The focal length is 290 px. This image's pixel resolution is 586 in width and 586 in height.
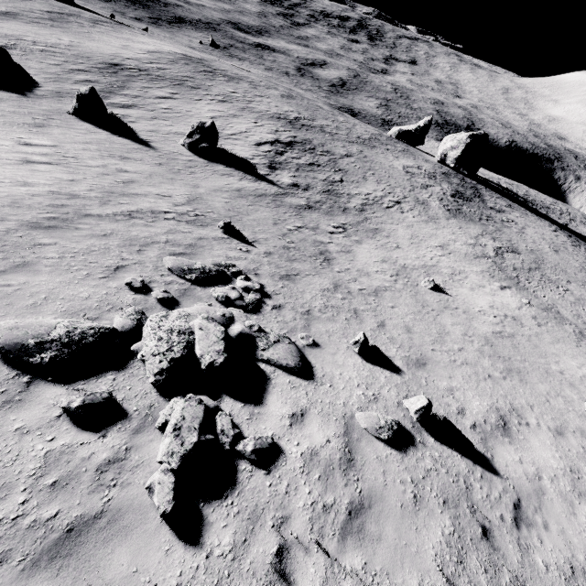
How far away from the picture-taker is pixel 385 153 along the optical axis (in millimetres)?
39750

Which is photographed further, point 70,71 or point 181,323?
point 70,71

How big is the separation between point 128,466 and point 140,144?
74.5 feet

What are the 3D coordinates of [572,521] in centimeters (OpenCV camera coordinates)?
(614, 502, 643)

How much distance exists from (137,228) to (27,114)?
1766cm

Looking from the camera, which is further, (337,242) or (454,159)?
(454,159)

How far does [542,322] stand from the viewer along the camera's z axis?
15773 mm

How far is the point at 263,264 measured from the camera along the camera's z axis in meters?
12.4

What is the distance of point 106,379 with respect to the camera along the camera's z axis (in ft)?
18.9

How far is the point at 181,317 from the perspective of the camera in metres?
7.41

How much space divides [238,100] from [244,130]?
10.7 m

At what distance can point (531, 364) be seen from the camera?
39.2 feet

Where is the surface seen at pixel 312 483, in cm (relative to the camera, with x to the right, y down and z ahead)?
(35, 343, 527)

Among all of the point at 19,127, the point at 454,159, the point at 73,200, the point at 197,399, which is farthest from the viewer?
the point at 454,159

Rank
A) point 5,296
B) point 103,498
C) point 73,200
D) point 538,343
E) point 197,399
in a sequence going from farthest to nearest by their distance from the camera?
point 538,343
point 73,200
point 5,296
point 197,399
point 103,498

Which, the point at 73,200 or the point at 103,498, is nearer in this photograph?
the point at 103,498

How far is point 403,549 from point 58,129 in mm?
27013

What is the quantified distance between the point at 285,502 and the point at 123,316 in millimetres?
5421

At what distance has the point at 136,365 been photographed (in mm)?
6250

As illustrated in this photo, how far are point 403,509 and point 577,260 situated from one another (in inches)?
1403

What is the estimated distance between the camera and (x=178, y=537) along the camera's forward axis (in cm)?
410

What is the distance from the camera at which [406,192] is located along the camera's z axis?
30.0 m

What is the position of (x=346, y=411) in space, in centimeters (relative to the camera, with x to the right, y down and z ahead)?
(127, 281, 695)
